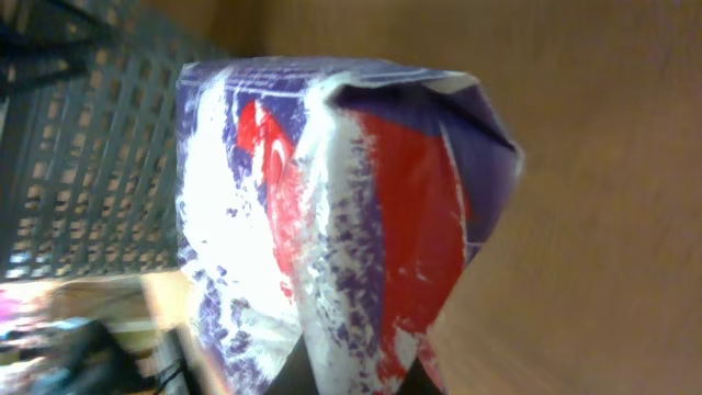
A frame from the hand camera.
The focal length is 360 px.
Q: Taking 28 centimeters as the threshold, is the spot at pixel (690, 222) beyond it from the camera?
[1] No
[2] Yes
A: 1
